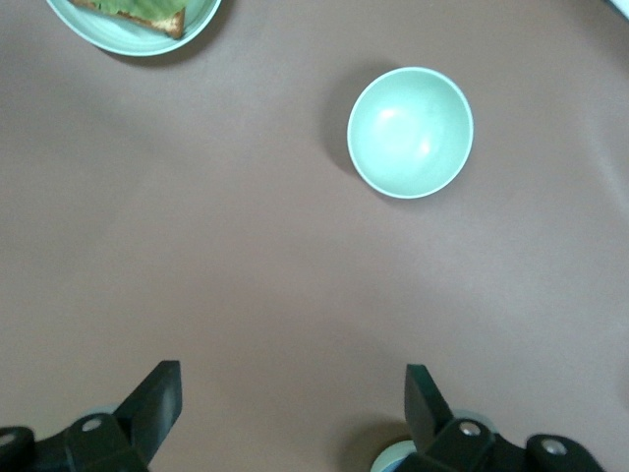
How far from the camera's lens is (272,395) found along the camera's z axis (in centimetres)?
52.2

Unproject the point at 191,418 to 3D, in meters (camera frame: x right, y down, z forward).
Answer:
(-0.175, 0.246, 0.523)

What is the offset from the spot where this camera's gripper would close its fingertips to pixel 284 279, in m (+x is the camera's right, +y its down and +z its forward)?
(-0.032, -0.012, 0.323)

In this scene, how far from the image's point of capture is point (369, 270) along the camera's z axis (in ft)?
1.611

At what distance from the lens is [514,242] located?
49.3 cm

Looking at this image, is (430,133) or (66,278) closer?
(430,133)

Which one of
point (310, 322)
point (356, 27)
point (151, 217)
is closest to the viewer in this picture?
point (356, 27)

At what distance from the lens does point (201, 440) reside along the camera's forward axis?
0.531 metres

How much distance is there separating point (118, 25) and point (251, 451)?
56.4 centimetres

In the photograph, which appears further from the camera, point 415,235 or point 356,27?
point 415,235

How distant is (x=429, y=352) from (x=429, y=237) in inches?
6.36

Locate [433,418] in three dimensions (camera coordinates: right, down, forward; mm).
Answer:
(35, 54, 114)

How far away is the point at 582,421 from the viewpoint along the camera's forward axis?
55.9 cm

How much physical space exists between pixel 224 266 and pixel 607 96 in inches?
20.25

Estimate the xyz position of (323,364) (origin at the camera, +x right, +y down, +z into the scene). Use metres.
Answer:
(0.008, 0.168, 0.516)

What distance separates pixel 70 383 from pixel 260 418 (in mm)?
258

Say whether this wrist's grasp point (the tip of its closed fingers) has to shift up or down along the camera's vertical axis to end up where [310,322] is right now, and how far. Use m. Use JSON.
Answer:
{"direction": "down", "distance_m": 0.045}

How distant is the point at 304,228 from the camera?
475mm

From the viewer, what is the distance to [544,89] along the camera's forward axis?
0.454 meters

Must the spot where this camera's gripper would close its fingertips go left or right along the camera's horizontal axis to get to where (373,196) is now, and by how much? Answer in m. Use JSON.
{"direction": "right", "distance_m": 0.080}

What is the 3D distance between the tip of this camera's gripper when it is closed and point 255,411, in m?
0.409

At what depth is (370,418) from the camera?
538mm

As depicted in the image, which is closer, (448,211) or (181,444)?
(448,211)

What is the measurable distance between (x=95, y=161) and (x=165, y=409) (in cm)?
40.2

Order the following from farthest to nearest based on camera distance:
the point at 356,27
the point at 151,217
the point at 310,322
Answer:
the point at 310,322 → the point at 151,217 → the point at 356,27

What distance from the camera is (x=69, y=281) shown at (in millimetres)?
473

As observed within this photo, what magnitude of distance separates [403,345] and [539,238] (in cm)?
22.7
